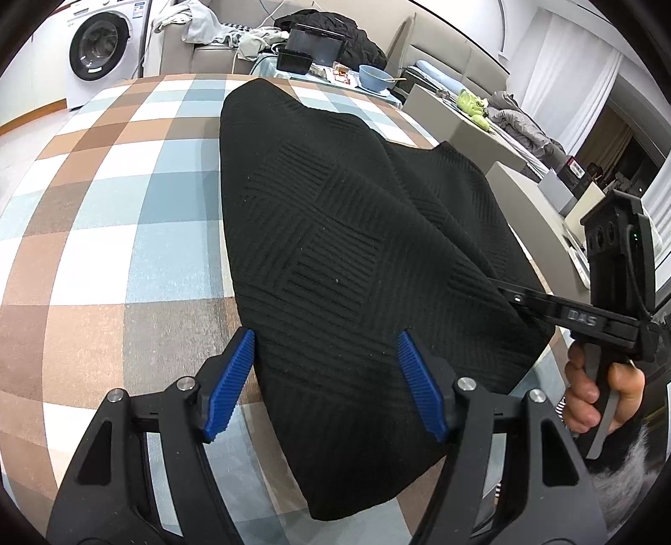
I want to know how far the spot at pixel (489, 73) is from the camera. 2.269 meters
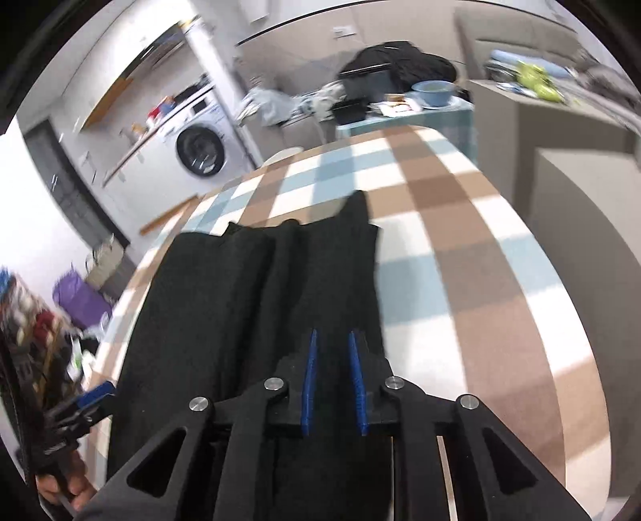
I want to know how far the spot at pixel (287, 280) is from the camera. 0.219 meters
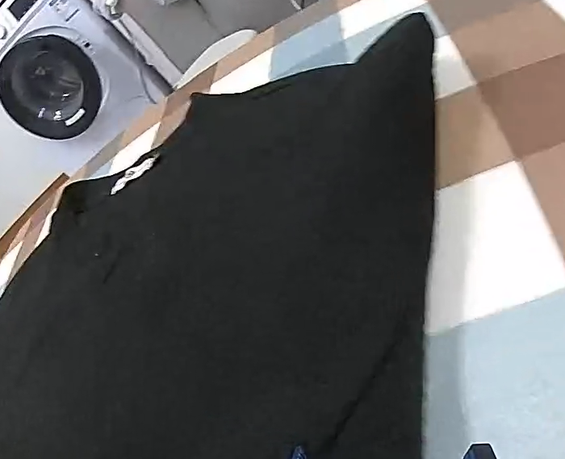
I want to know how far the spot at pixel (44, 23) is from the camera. 1.597 meters
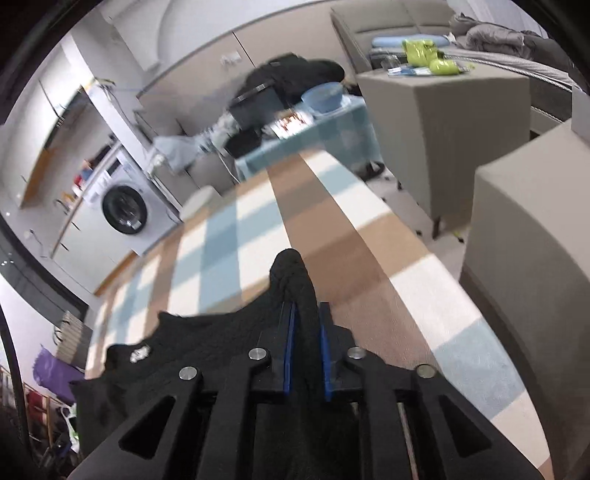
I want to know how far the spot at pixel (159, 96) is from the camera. 1.333 meters
